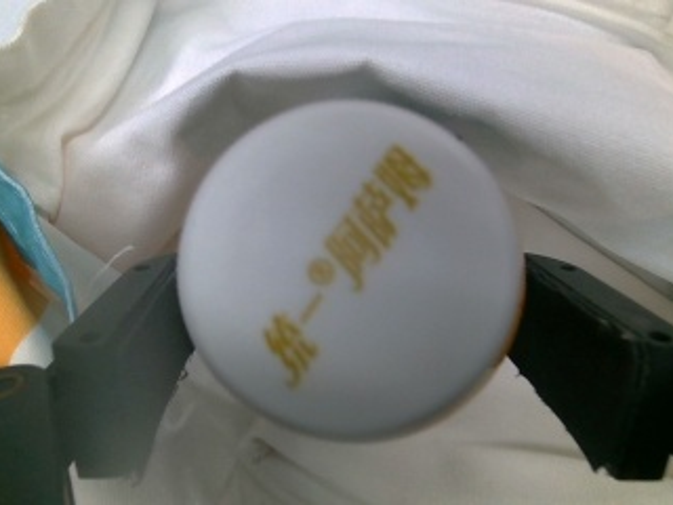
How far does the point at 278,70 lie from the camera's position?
118mm

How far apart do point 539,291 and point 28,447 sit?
0.09 meters

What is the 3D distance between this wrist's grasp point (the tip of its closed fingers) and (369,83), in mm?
51

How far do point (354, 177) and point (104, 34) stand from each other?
134 mm

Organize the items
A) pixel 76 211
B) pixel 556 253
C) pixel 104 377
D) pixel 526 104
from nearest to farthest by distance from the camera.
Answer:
1. pixel 104 377
2. pixel 526 104
3. pixel 76 211
4. pixel 556 253

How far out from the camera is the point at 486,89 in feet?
0.38

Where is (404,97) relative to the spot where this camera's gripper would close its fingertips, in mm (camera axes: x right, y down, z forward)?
(16, -47, 7)

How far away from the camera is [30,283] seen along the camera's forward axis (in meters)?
0.13

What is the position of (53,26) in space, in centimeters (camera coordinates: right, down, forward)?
(-8.0, -6.4, 12.3)

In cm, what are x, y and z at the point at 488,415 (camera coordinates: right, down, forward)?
(6.8, 7.3, 20.8)

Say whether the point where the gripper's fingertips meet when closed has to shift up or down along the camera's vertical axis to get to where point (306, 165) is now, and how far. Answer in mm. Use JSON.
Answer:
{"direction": "up", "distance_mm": 21}

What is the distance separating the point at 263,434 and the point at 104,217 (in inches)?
3.61

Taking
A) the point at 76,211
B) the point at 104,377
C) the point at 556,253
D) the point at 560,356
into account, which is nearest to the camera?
the point at 104,377

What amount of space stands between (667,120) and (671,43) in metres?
0.07

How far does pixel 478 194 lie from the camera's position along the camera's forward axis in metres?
0.07

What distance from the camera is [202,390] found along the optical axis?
160mm

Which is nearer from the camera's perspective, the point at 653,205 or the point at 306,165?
the point at 306,165

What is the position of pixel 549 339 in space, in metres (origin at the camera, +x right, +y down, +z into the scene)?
(0.040, 0.016, 0.089)

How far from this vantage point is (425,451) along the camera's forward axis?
188 millimetres

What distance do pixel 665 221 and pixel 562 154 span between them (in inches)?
1.55

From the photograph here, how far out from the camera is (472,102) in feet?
0.39

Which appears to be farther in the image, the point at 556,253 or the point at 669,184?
the point at 556,253

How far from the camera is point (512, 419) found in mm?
208

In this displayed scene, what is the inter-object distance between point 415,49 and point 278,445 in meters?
0.13

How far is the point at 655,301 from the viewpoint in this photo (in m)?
0.21

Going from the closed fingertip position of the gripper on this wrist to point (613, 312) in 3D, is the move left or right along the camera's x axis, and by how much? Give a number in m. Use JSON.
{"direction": "right", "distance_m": 0.044}
